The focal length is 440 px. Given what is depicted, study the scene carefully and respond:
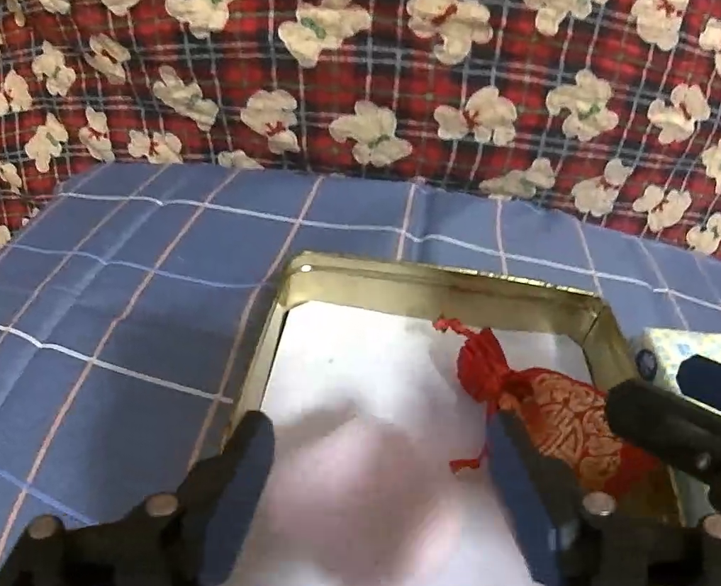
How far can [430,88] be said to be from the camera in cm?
34.4

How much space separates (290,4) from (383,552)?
0.384m

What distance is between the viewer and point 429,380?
23.6 centimetres

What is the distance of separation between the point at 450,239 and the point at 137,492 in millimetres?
299

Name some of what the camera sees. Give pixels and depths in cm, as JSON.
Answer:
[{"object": "gold tin tray", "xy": [442, 278], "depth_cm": 25.1}, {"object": "red plaid bear-print cloth", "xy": [393, 2], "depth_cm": 29.1}]

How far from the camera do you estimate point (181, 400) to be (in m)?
0.223

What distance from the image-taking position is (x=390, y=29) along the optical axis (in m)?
0.309

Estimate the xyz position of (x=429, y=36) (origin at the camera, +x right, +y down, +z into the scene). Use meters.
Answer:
(0.055, -0.213, 0.310)

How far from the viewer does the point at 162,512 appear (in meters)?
0.069

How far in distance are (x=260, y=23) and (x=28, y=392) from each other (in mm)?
331

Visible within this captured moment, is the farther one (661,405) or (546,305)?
(546,305)

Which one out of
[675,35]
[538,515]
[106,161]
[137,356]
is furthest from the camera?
[106,161]

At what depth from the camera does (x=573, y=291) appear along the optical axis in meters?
0.242

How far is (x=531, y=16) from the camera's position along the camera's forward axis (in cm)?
28.2

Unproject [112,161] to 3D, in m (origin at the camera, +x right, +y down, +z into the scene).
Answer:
(-0.301, -0.160, 0.446)

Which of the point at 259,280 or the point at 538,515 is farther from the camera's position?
the point at 259,280

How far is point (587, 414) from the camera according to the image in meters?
0.170

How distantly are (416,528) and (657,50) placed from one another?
41.9 centimetres
